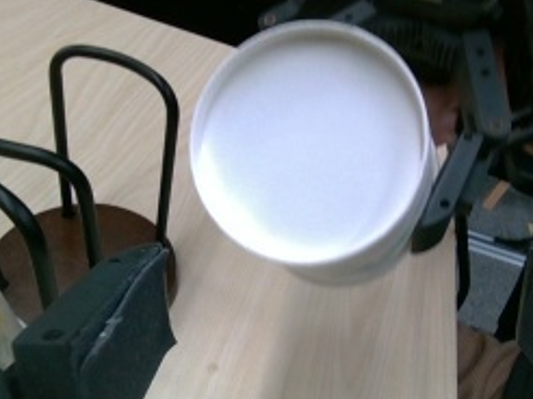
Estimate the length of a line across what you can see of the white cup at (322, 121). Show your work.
Actual span: about 5.2 cm
Endpoints: (271, 258), (358, 29)
Apparent span = sqrt((358 - 271)^2 + (258 - 29)^2) = 245 px
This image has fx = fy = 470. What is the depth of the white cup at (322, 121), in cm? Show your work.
Depth = focal length * actual span / apparent span = 470 * 5.2 / 245 = 10.0 cm
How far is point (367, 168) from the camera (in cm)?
10.0
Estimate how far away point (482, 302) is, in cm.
129.7
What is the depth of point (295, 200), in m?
0.104
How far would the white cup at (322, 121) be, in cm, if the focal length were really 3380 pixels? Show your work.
Depth = focal length * actual span / apparent span = 3380 * 5.2 / 245 = 71.7 cm
